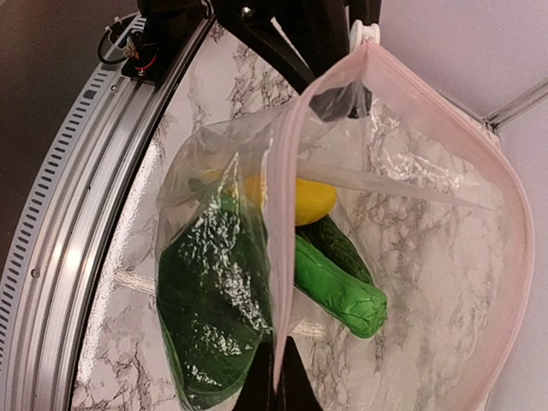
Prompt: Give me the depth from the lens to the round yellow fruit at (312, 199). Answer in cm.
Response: About 22.2 centimeters.

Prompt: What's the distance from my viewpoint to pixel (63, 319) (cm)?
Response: About 27.8 centimeters.

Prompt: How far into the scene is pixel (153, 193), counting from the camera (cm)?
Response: About 34.6 centimeters.

